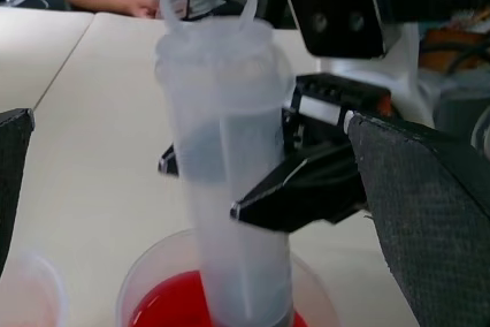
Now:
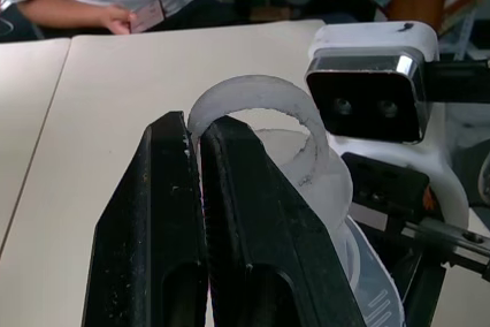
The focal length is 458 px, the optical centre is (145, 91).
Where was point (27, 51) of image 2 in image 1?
[52, 18]
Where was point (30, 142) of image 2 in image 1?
[36, 94]
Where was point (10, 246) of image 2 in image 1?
out of view
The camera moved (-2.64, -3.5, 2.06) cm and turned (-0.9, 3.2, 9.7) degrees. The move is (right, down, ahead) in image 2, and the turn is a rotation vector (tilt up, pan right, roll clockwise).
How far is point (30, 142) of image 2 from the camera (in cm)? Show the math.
Match in image 1: (36, 94)
Lens distortion: small
With the camera's turn undone = (36, 94) rotated by (0.9, -3.2, -9.7) degrees = (10, 108)
Shift in y = 108 - 142 = -34 px
Pixels from centre = 108 - 91 = 17 px
Depth = (focal length · move down - pixels from centre · move ahead) / shift = (458 · (-3.5) - 17 · 2.06) / (-34) = (-1603 - 35.02) / (-34) = -1638.02 / (-34) = 48.2 cm
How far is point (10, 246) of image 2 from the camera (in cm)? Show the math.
Match in image 1: out of view, so can't triangulate
Depth ≈ 36.7 cm
